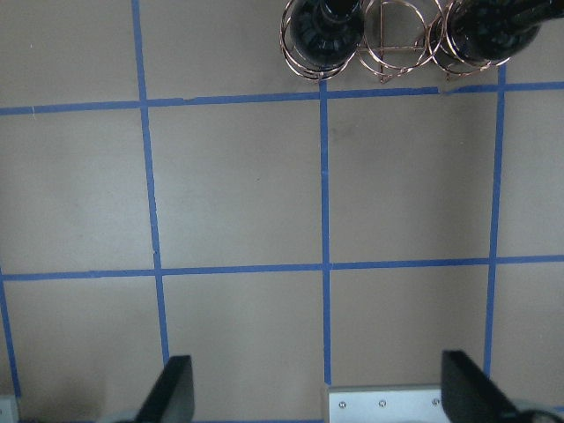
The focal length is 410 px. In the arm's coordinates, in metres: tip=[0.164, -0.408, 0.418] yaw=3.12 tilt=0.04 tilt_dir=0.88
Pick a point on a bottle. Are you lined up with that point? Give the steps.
Bottle: pixel (314, 17)
Going straight down, the gripper lands at: (301, 214)
Gap right in the picture ≈ 0.012 m
Gap up in the picture ≈ 0.204 m
Picture right, in the arm's axes = (cos(yaw), sin(yaw)) = (cos(3.12), sin(3.12)) = (-1.000, 0.022)
Picture up, in the arm's axes = (-sin(yaw), cos(yaw)) = (-0.022, -1.000)
Move = gap right × picture right + gap up × picture up = 0.012 × (-1.000, 0.022) + 0.204 × (-0.022, -1.000) = (-0.016, -0.204) m
New position = tip + move = (0.164, -0.408) + (-0.016, -0.204) = (0.148, -0.612) m
Length of the move = √((-0.016)² + (-0.204)²) = 0.205 m
Lined up (within 0.02 m)? 0.205 ≥ 0.02, so no
